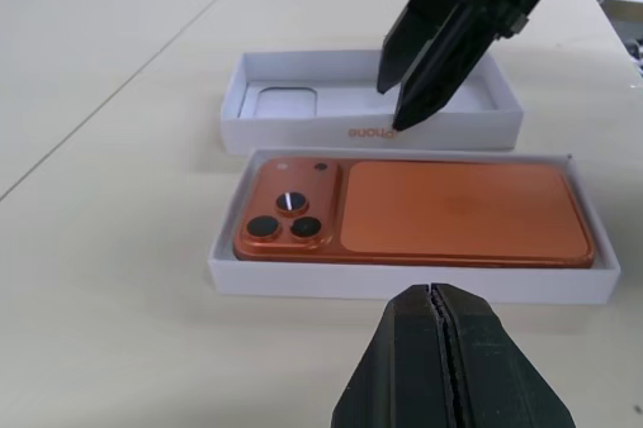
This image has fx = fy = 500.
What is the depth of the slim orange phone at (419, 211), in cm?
23.6
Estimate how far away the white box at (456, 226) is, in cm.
23.5
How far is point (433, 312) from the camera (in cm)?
7.9
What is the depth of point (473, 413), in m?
0.062
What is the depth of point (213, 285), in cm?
22.2
